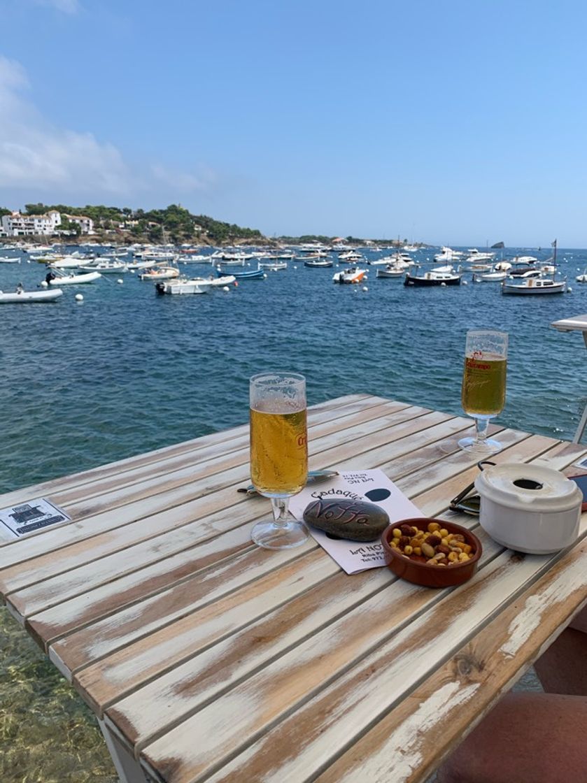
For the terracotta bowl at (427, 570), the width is 9.2cm.
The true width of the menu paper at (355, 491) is 11.9cm.
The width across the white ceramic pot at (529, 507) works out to 11.7cm.
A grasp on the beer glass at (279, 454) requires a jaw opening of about 6.1cm.
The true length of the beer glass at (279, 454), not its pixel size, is 18.8cm.
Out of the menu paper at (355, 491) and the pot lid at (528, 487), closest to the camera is the pot lid.
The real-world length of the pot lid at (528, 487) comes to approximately 11.5cm.
